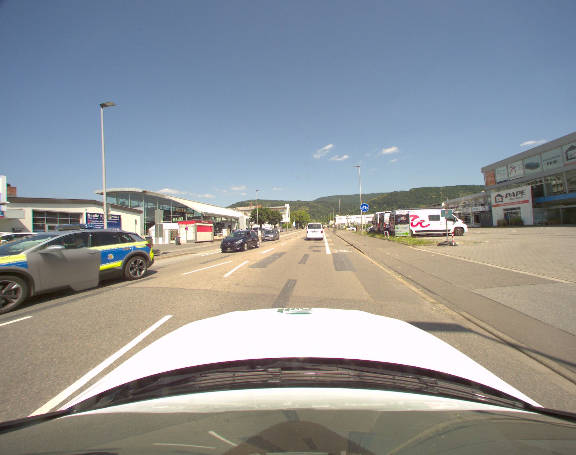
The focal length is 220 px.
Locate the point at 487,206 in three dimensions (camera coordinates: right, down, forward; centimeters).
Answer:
(3504, -359, 3872)

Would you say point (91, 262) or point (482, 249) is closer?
point (91, 262)

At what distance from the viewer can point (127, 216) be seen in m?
28.9

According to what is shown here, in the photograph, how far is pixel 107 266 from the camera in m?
6.06

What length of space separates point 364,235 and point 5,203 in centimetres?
2773

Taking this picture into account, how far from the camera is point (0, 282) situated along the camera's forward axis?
161 inches

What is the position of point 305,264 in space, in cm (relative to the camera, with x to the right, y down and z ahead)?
(56, 158, 913)

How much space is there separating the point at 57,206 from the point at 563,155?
5771 cm

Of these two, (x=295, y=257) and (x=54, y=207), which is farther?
(x=54, y=207)

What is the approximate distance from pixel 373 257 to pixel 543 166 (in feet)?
120

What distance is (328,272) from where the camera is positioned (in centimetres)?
758

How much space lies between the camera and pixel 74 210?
23.0m

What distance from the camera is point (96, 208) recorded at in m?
25.1

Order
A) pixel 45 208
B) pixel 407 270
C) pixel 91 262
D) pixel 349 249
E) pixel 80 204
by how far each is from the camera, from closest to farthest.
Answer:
1. pixel 91 262
2. pixel 407 270
3. pixel 349 249
4. pixel 45 208
5. pixel 80 204

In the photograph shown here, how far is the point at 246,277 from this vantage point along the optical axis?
6.75m

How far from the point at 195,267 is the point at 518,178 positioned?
46.2 m

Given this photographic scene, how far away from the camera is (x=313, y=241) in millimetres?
22515

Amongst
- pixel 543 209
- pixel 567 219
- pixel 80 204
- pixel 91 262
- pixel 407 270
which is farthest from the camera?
pixel 543 209

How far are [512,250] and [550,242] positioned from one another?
3183mm

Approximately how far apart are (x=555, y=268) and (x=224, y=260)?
37.7 feet

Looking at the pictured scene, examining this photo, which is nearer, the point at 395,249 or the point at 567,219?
the point at 395,249

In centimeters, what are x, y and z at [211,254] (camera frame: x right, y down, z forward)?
(-520, 183, 1393)

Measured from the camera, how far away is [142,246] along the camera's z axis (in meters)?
7.11
